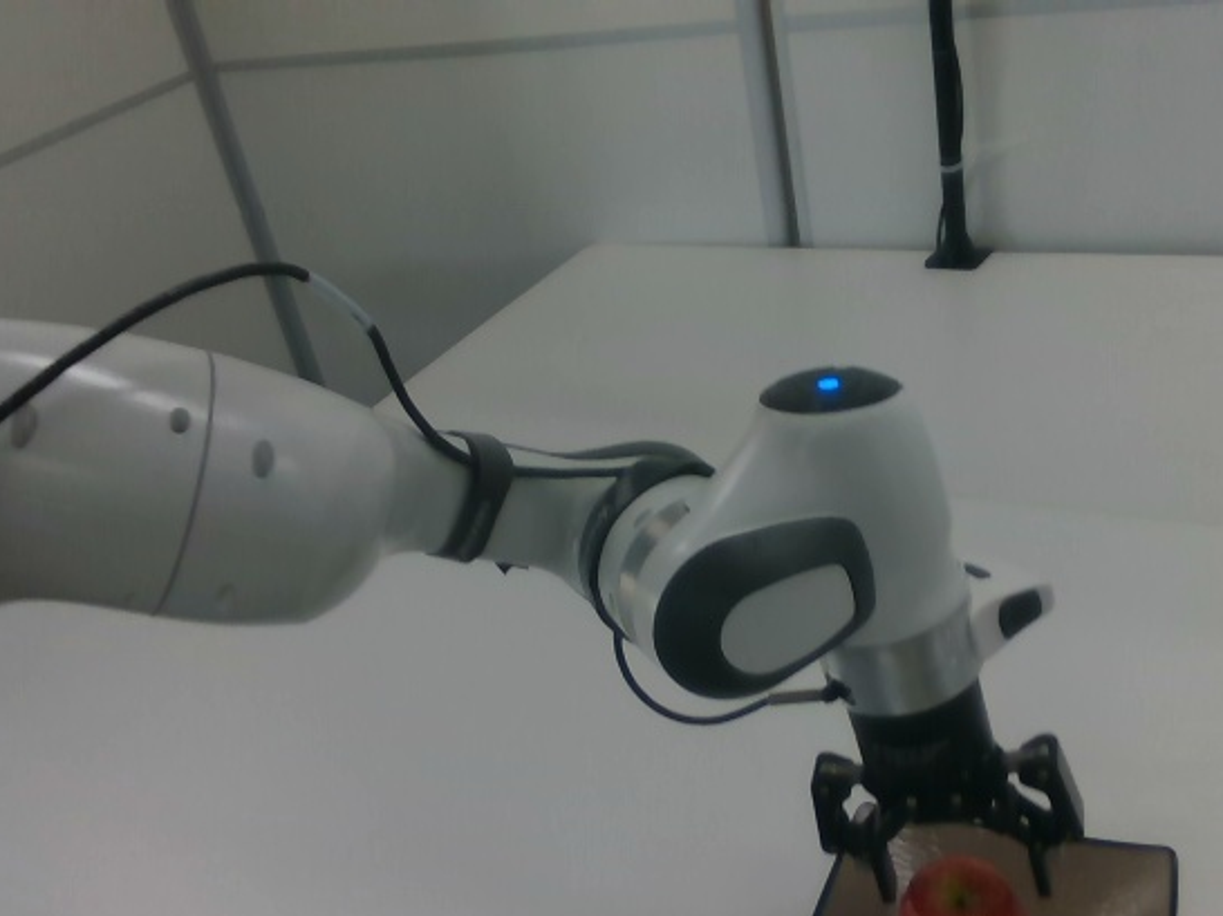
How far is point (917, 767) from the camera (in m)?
0.730
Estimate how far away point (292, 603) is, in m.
0.540
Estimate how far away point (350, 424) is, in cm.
54.8
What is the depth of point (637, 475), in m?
0.700
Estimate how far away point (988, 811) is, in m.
0.762
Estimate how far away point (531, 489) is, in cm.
69.5
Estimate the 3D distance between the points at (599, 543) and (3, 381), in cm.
29.3
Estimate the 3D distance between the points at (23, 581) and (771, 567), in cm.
30.8
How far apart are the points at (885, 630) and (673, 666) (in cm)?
11.6
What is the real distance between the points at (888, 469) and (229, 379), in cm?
29.9
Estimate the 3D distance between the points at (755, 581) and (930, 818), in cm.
24.3
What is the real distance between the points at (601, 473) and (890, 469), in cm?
15.6
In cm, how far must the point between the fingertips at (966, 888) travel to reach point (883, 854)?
5.4
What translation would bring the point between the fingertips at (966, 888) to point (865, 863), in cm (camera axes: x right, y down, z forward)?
-6.1, -1.5, -0.2
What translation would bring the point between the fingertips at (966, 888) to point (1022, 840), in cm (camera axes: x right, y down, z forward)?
2.2, -3.9, -4.7
